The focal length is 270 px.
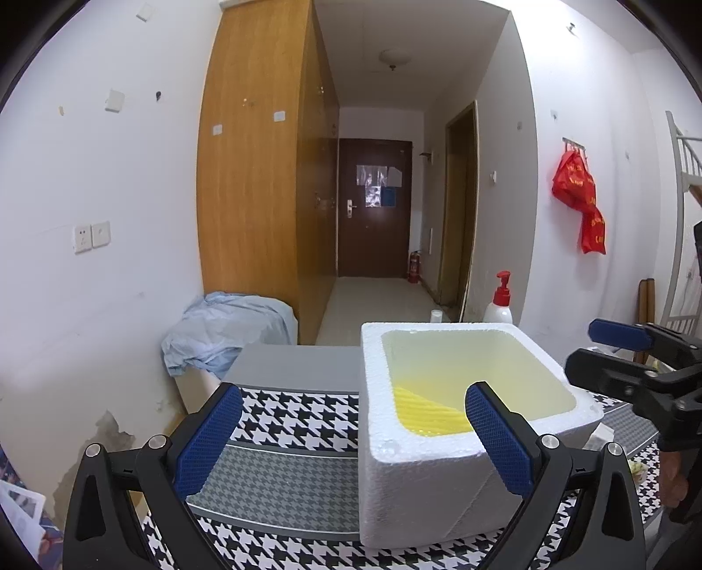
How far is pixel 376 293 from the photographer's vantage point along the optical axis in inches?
128.70

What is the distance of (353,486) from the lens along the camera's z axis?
252mm

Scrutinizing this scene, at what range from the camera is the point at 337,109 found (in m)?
2.912

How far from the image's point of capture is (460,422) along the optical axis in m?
0.251

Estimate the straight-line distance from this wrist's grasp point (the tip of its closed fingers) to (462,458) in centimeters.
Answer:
7.5

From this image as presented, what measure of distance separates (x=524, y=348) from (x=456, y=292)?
9.126 ft

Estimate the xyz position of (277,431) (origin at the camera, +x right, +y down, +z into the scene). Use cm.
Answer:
(-10.3, 17.2, 32.9)

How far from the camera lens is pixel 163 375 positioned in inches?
40.20

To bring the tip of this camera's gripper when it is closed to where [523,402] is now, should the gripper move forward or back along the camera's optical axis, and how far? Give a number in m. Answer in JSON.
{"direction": "forward", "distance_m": 0.083}

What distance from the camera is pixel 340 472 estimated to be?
0.270m

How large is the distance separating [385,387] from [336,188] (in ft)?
12.190

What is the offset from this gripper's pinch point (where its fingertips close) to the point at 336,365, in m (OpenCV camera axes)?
(-0.031, 0.077, 0.362)

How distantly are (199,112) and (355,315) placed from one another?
217.4 cm

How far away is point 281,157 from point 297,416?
1253 mm

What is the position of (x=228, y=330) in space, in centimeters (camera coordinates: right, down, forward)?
(-55.7, 11.4, 111.8)

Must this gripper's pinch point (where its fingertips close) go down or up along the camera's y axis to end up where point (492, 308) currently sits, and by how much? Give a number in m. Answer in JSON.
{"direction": "up", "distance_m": 0.029}

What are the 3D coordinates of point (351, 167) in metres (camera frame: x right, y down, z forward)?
(-0.029, -1.927, 3.451)

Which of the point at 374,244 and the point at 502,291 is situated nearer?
the point at 502,291

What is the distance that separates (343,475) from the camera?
10.52 inches

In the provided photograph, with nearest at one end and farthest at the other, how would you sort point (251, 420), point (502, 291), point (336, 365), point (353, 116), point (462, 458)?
point (462, 458)
point (251, 420)
point (502, 291)
point (336, 365)
point (353, 116)

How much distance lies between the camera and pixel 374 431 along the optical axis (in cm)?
13.9

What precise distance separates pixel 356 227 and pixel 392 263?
29.13 inches

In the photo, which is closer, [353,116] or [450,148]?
[450,148]

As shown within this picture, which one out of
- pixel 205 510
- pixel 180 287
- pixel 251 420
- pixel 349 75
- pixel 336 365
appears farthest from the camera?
pixel 349 75

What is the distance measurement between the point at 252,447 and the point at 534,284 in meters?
1.531

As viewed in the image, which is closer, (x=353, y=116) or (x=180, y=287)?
(x=180, y=287)

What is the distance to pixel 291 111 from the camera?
3.577 feet
